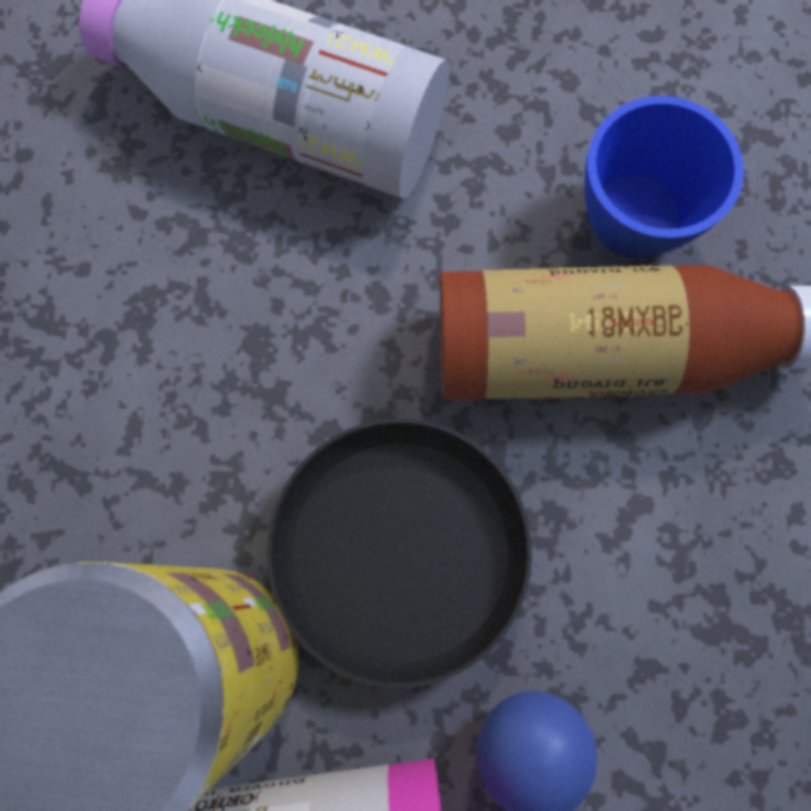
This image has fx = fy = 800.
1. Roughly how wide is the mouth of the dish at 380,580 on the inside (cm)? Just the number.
9
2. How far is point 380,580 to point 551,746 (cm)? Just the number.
8
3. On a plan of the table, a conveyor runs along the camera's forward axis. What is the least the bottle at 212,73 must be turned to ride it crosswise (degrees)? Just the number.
22
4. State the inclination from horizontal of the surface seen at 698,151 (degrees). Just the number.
79
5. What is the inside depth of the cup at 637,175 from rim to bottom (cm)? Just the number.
4
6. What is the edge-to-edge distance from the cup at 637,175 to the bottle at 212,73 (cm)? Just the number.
6
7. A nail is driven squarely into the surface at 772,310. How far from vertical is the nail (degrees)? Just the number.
22
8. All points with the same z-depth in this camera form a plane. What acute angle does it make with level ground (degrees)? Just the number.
12
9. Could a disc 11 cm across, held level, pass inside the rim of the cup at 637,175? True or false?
false
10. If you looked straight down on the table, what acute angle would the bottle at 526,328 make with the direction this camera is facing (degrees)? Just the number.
87
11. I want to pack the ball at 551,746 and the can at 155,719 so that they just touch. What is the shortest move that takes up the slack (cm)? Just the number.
7
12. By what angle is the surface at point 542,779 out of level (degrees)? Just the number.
11
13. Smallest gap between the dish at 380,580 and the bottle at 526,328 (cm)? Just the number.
1
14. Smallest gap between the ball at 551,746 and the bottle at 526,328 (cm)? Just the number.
10
